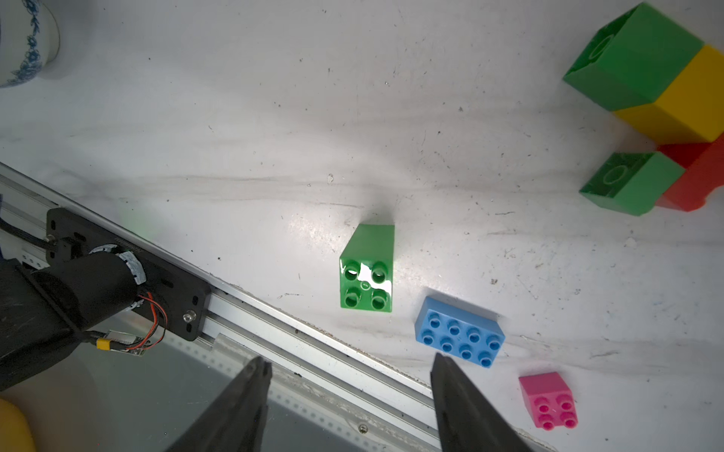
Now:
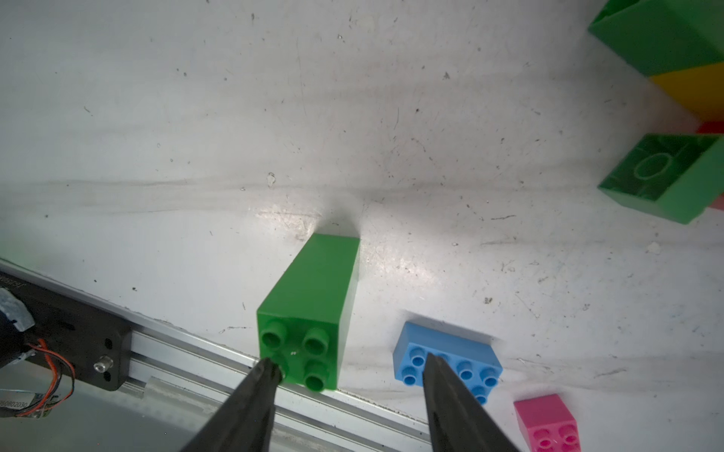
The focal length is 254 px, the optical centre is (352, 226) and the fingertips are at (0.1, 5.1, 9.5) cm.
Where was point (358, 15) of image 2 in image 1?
[400, 69]
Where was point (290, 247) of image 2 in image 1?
[339, 230]
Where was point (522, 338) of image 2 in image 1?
[523, 316]
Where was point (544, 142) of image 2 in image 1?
[534, 156]
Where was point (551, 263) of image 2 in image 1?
[545, 252]
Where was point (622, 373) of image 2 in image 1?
[615, 355]
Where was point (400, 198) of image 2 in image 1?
[425, 196]
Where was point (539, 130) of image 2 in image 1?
[530, 148]
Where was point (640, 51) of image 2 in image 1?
[598, 95]
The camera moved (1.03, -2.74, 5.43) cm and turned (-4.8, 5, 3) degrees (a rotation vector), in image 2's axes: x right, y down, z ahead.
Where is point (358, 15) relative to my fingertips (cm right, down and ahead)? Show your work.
In image 1: (400, 69)
Lens distortion: small, but non-square pixels can throw off triangulation
Depth ≈ 12.7 cm
Right of the camera ≈ 0.3 cm
Down from the camera ≈ -9.9 cm
From the fingertips = (right, down, depth) − fingertips = (0.3, -9.9, 12.7) − (0.1, 5.1, 9.5) = (0.2, -15.0, 3.2) cm
Between the fingers? no
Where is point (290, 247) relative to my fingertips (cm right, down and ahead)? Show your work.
In image 1: (339, 230)
Lens distortion: small
With the camera's turn undone = (339, 230) rotated by (4.8, -5, -3) degrees = (316, 210)
Shift in y = 210 − 247 = -37 px
Pixels from centre = 210 − 226 = -16 px
Depth = (focal length × move down − pixels from centre × move ahead) ÷ shift = (254 × (-2.74) − (-16) × 5.43) ÷ (-37) = (-695.96 − (-86.88)) ÷ (-37) = -609.08 ÷ (-37) = 16.5 cm
Right of the camera = (x − centre x) × depth ÷ focal length = (290 − 352) × 16.5 ÷ 254 = -4.0 cm
Down from the camera = (y − centre y) × depth ÷ focal length = (247 − 226) × 16.5 ÷ 254 = 1.4 cm
From the fingertips = (right, down, depth) − fingertips = (-4.0, 1.4, 16.5) − (0.1, 5.1, 9.5) = (-4.1, -3.7, 7.0) cm
Between the fingers? no
